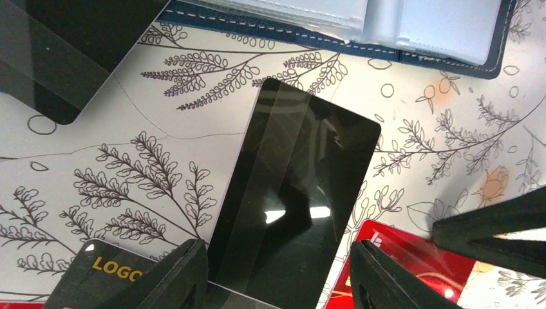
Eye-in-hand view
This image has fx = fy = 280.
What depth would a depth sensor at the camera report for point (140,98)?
Around 8.2 centimetres.
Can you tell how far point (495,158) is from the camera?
Around 14.2 centimetres.
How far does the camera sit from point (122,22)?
Around 7.2 centimetres.
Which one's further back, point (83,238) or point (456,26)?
Point (456,26).
